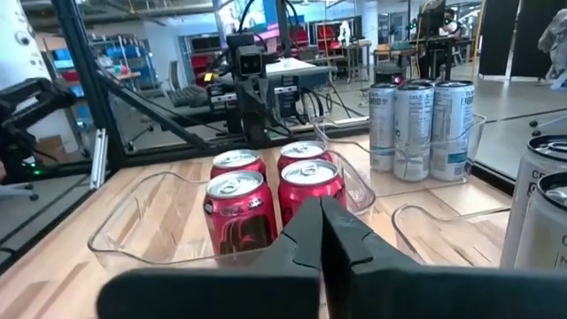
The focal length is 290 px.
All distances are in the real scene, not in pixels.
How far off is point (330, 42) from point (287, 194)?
5003 mm

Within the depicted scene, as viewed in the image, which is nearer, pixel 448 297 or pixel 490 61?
pixel 448 297

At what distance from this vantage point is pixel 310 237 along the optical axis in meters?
0.07

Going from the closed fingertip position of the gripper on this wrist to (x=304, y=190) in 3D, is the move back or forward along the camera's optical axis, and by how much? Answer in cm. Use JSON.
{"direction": "forward", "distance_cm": 14.2}

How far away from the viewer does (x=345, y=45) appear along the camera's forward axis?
189.43 inches

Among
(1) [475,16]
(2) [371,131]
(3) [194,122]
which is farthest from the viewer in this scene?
(1) [475,16]

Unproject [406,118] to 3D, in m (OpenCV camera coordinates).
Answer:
(0.191, -0.069, 0.460)

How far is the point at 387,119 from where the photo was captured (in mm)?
499

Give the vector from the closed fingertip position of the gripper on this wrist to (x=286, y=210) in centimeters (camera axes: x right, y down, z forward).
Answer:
(-1.1, 2.7, 15.5)

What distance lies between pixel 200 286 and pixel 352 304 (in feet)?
0.14

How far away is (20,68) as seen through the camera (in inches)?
128.22

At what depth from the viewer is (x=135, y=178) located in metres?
0.66

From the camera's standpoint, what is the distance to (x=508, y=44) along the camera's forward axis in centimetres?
421.5

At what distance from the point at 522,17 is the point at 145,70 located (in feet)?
18.25

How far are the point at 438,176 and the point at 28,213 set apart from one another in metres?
0.78

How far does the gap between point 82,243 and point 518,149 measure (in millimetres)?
3190

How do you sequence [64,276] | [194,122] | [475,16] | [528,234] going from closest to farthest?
[528,234]
[64,276]
[194,122]
[475,16]

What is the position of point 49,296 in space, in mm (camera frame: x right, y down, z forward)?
(-277, 157, 329)

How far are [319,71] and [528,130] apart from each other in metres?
2.94

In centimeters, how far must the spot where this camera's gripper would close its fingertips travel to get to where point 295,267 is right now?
5.2

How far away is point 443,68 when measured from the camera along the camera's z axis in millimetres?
4461

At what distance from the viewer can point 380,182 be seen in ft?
1.68

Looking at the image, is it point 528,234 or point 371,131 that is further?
point 371,131

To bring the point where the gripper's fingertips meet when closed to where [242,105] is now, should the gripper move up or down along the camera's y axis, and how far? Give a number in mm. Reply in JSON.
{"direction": "up", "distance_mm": 128}

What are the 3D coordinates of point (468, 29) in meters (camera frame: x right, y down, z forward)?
(2.734, -1.988, 4.290)

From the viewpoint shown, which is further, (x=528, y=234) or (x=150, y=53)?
(x=150, y=53)

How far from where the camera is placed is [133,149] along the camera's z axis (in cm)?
81.3
